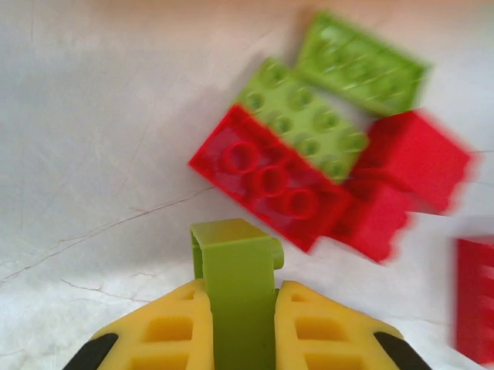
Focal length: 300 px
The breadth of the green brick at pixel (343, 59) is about 33 mm.
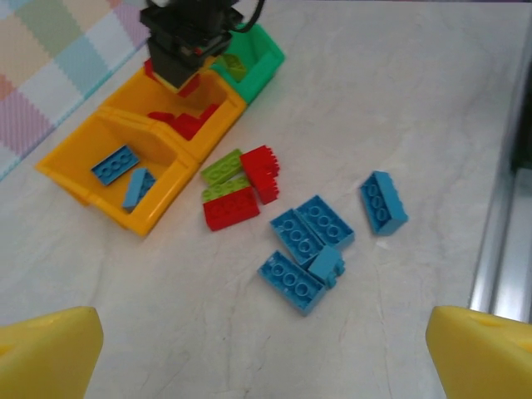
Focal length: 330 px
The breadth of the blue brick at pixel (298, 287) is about 34 mm.
